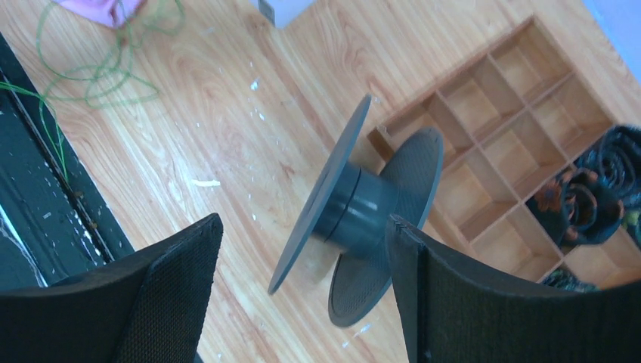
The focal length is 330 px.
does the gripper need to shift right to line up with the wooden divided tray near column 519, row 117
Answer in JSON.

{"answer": true}

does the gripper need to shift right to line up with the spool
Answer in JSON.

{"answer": true}

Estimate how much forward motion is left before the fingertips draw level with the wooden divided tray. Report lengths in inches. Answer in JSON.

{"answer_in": 10}

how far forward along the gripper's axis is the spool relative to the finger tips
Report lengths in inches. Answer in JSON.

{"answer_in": 3}

